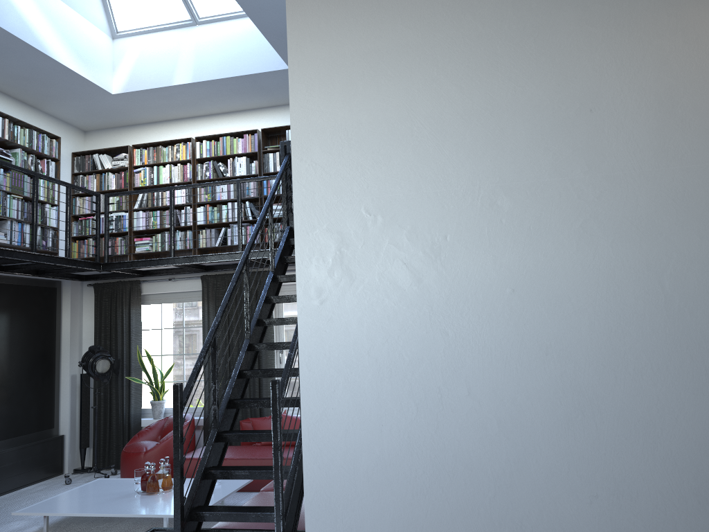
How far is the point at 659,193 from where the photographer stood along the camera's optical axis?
2.50 m

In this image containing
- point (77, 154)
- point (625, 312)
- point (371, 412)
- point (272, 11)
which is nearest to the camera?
point (625, 312)

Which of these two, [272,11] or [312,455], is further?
[272,11]

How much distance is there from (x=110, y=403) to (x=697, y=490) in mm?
7165

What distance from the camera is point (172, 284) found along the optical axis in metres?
7.99

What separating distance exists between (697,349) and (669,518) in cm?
65

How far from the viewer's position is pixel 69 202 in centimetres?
672

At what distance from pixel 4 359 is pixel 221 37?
4.44 metres

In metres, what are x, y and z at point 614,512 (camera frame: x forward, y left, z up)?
(2.39, -1.01, -1.05)

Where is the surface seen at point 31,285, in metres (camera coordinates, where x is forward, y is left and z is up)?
(7.49, 3.94, -0.53)

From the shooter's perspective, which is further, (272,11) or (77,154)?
(77,154)

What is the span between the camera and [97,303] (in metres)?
8.07

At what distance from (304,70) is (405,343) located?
1.36 m

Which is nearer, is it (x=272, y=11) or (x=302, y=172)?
(x=302, y=172)

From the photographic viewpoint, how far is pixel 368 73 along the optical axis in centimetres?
285

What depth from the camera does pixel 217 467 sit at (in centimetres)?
363

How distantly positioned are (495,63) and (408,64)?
39cm

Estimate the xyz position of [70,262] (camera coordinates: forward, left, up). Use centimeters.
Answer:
(668, 309, -23)

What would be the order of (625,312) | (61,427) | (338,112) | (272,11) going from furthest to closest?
(61,427), (272,11), (338,112), (625,312)

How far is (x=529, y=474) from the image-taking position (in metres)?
2.47

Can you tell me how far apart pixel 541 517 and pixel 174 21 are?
6688mm

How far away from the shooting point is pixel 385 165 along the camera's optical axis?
9.10 ft

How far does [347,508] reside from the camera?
8.57 ft
